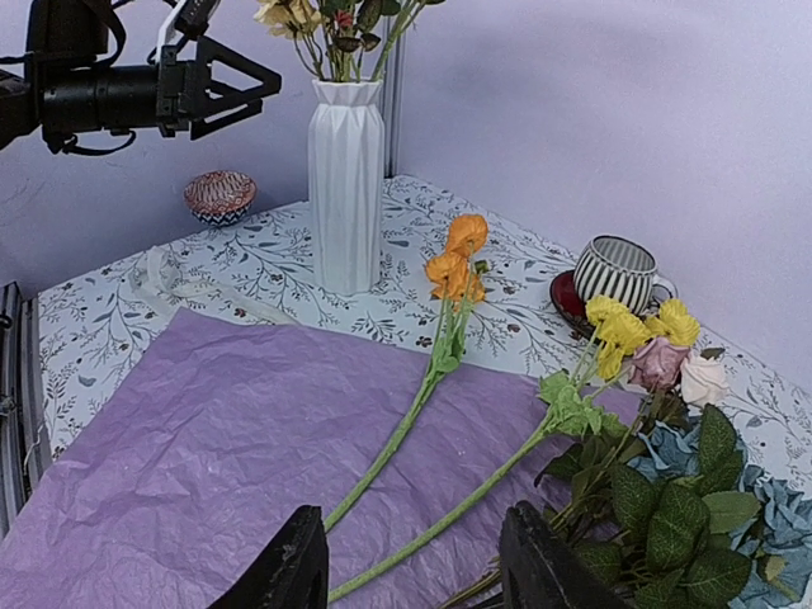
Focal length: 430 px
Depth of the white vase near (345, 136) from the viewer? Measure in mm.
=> 392
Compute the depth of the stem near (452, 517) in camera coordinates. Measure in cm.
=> 27.6
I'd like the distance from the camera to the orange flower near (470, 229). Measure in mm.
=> 532
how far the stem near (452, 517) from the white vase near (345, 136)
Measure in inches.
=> 13.5
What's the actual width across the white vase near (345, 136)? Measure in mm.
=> 78
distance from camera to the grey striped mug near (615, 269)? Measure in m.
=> 0.435
